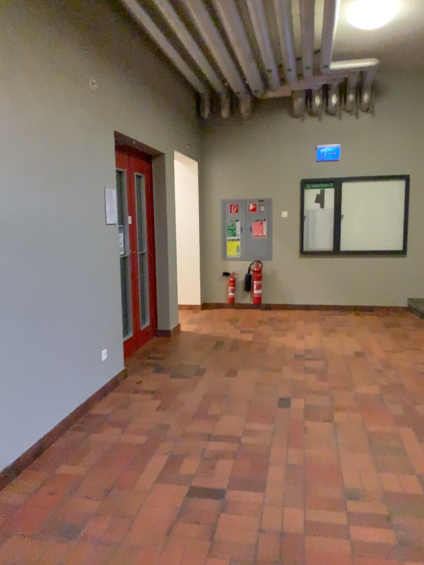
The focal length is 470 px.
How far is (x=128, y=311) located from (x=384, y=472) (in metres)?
2.76

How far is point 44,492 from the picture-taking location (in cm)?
247

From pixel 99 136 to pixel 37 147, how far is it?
0.96 metres

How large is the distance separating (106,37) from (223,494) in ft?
11.4

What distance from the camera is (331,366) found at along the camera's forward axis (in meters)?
4.49

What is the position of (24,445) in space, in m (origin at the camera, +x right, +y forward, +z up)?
(-1.09, 2.71, -0.99)

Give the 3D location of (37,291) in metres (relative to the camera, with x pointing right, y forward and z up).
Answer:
(-1.06, 2.85, -0.09)

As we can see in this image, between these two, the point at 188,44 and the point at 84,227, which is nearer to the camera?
the point at 84,227

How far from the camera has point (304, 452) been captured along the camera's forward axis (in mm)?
2854

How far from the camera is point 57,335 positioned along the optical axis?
3.10 meters

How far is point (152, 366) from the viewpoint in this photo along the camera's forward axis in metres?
4.62

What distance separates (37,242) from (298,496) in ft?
6.76

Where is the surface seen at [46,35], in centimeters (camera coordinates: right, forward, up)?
(-104, 293, 152)

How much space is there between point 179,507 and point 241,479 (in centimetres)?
41

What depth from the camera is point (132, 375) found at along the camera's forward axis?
14.3ft

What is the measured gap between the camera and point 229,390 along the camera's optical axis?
3918mm

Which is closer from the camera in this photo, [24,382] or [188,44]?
[24,382]

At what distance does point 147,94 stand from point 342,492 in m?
4.05

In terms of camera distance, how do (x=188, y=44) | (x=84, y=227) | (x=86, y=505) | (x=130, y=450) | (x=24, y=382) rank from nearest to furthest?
(x=86, y=505) < (x=24, y=382) < (x=130, y=450) < (x=84, y=227) < (x=188, y=44)

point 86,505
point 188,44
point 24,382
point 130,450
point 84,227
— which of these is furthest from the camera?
point 188,44

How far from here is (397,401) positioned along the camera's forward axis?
3.60m

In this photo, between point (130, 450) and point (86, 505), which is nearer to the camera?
point (86, 505)

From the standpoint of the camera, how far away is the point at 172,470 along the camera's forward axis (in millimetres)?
2670
